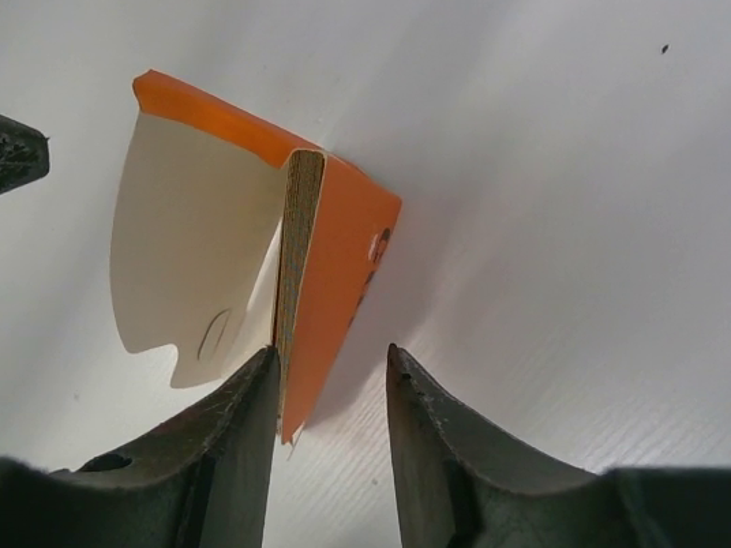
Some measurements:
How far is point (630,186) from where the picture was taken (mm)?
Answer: 220
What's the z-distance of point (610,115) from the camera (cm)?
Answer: 22.2
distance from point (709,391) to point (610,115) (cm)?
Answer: 11.7
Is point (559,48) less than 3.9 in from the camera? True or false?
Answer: false
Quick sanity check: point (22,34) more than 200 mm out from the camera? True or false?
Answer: true
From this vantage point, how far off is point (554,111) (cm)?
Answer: 22.9
